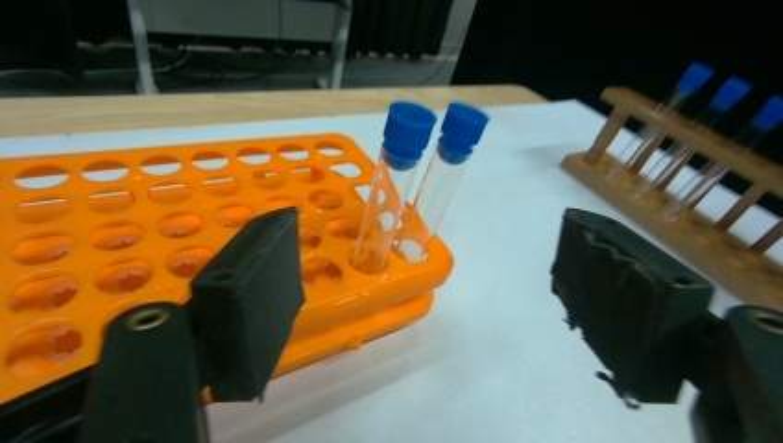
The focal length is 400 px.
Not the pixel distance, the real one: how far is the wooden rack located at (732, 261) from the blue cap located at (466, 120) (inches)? About 12.1 inches apart.
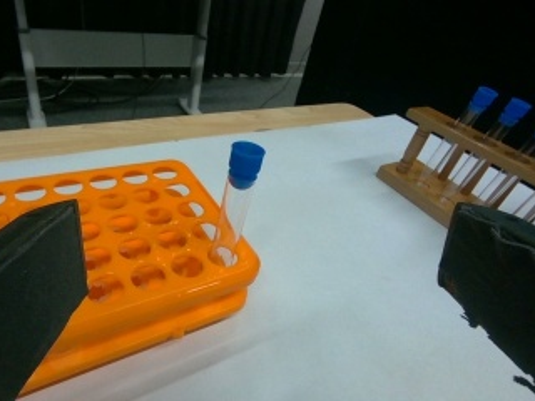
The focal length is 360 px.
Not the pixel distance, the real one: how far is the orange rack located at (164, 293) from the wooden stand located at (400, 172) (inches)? About 12.9 inches apart.
